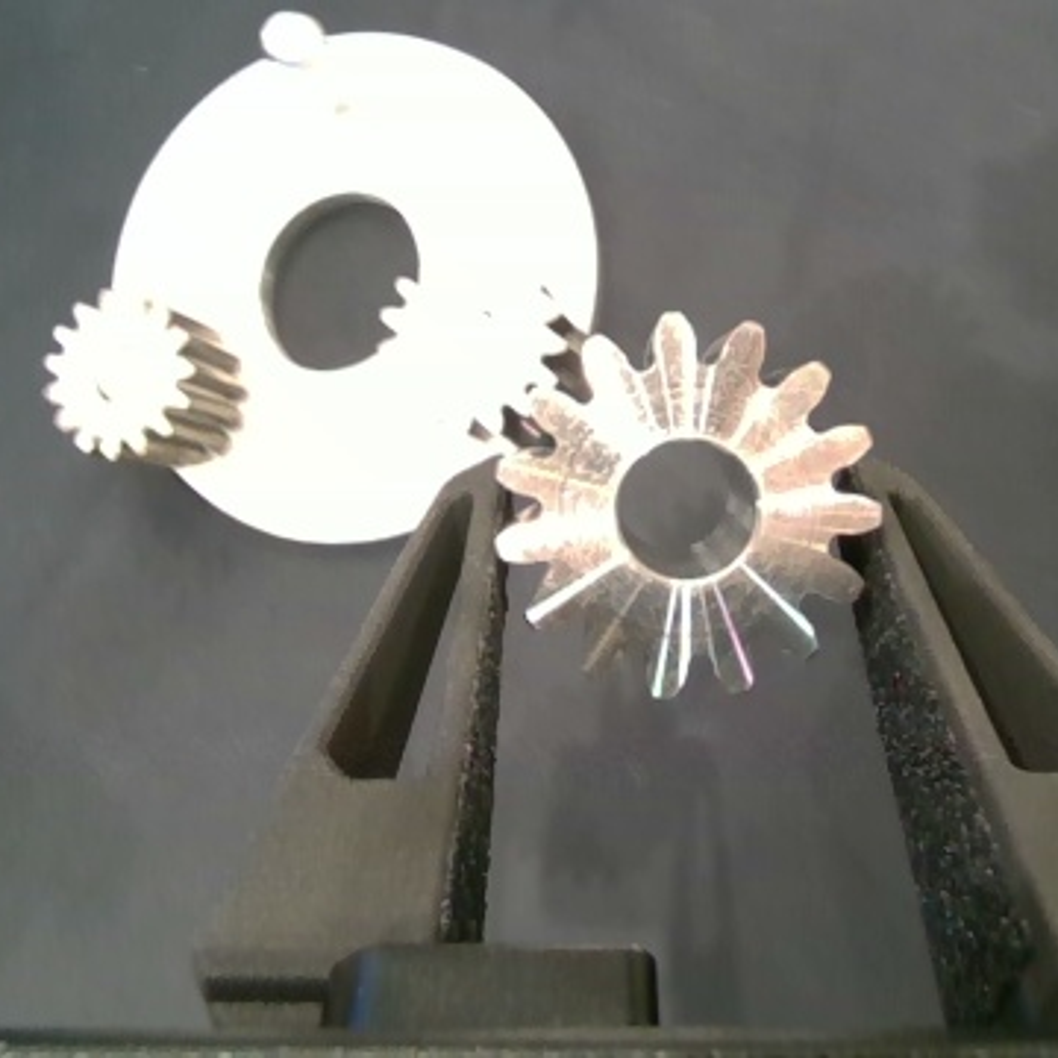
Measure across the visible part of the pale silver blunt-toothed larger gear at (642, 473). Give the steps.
Real span ≈ 4.0 cm
Opposite edges: (529, 401), (839, 598)
Span in the image = √((839 - 529)² + (598 - 401)²) = 367 px
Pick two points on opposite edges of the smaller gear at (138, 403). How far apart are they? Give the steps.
Real span ≈ 3.8 cm
Opposite edges: (123, 456), (167, 310)
Span in the image = √((167 - 123)² + (456 - 310)²) = 152 px
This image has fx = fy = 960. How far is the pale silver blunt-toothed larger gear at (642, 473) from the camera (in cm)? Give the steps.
Depth = focal length · real span / span in the image = 960 · 4.0 / 367 = 10.5 cm
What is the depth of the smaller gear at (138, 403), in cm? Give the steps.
Depth = focal length · real span / span in the image = 960 · 3.8 / 152 = 24.0 cm
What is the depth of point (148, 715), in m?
0.27
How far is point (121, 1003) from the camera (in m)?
0.26
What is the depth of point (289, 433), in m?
0.25
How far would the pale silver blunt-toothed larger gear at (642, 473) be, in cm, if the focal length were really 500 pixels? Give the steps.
Depth = focal length · real span / span in the image = 500 · 4.0 / 367 = 5.4 cm
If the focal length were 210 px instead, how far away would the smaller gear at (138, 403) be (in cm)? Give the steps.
Depth = focal length · real span / span in the image = 210 · 3.8 / 152 = 5.2 cm
